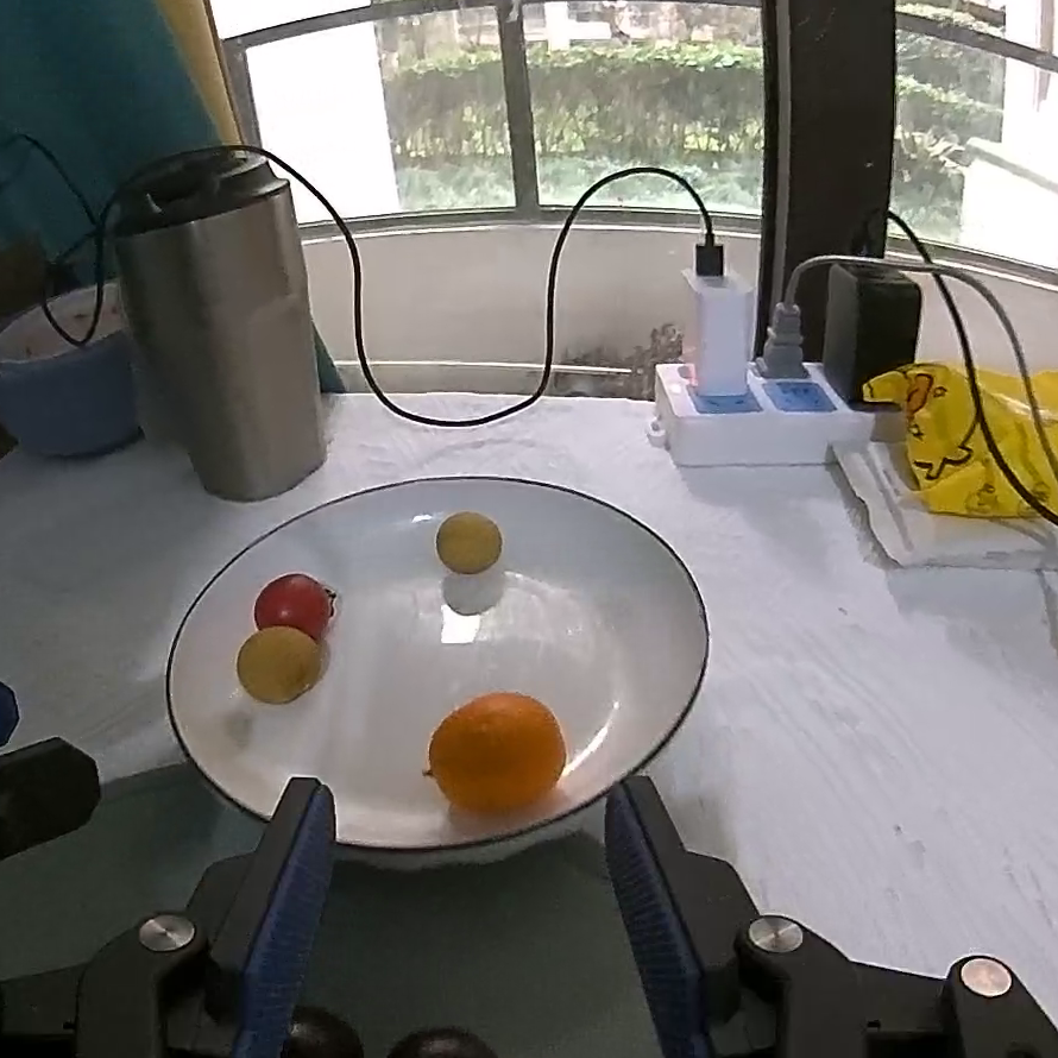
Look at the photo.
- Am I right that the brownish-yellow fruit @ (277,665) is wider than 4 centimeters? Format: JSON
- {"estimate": false}
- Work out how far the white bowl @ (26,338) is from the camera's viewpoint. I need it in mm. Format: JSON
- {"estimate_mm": 395}
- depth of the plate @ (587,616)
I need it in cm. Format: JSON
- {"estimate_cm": 26.6}
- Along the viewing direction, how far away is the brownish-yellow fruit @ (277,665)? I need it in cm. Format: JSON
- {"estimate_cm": 23.5}
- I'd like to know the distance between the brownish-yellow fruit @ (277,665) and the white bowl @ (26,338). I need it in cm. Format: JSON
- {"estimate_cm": 33.9}
